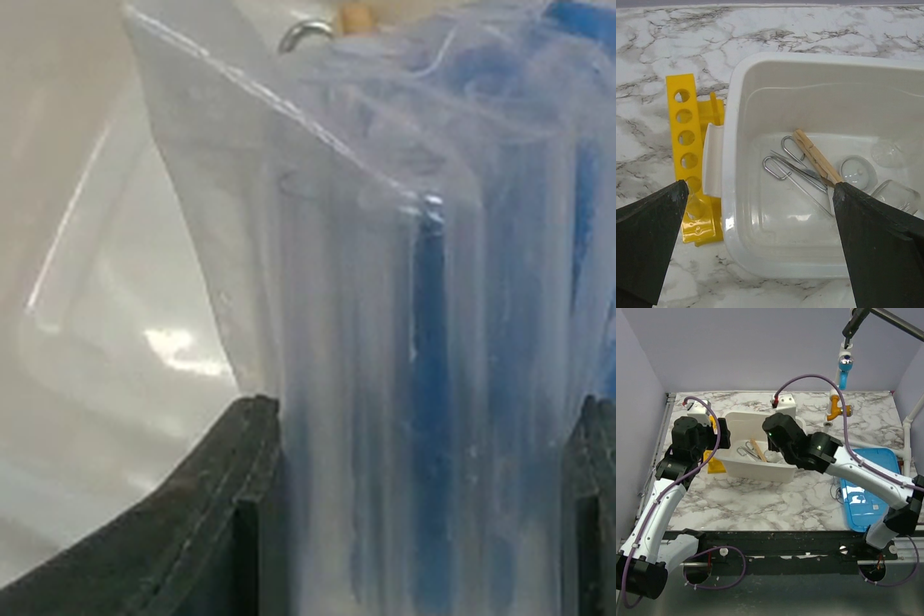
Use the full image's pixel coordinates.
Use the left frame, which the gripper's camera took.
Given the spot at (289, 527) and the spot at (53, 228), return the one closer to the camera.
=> The spot at (289, 527), I think.
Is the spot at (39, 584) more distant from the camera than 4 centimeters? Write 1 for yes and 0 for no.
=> 1
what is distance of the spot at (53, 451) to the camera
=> 46.3 centimeters from the camera.
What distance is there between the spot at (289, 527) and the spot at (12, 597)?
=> I get 4.6 centimeters.
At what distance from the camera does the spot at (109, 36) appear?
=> Roughly 46.5 centimeters from the viewpoint.
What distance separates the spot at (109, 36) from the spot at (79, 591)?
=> It's about 40.2 centimeters.
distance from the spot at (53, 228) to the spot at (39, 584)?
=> ~40.2 centimeters
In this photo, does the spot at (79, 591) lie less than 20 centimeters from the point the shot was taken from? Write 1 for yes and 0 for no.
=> 1
